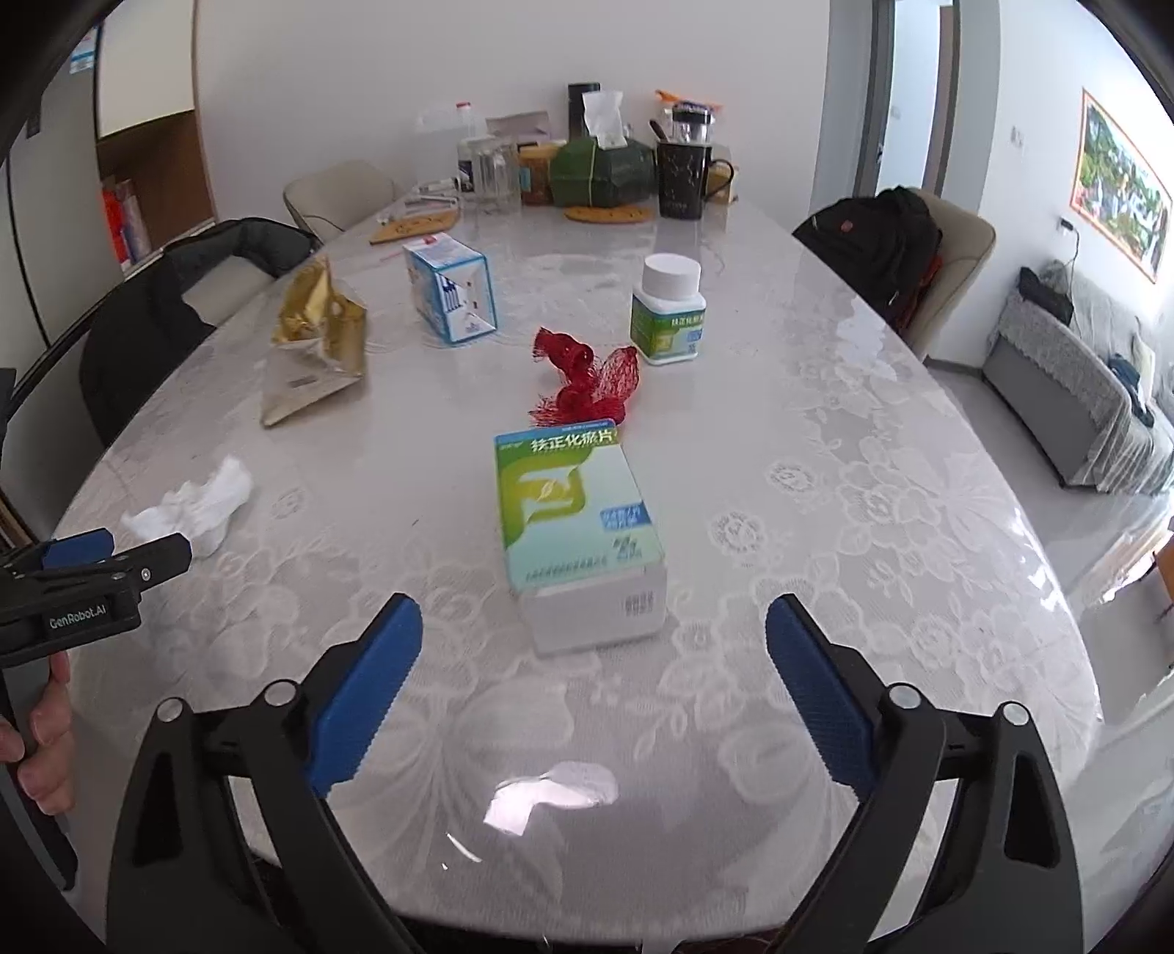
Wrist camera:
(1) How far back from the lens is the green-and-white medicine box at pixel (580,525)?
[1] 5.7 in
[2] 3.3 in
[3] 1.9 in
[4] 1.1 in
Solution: [1]
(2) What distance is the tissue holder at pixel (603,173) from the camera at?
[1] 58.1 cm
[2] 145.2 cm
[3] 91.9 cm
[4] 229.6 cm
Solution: [1]
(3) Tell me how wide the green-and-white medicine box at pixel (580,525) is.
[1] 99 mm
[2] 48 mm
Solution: [2]
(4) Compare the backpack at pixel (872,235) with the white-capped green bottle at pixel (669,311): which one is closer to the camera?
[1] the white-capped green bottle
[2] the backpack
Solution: [1]
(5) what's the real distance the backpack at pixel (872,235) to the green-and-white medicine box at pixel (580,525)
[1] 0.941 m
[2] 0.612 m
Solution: [1]
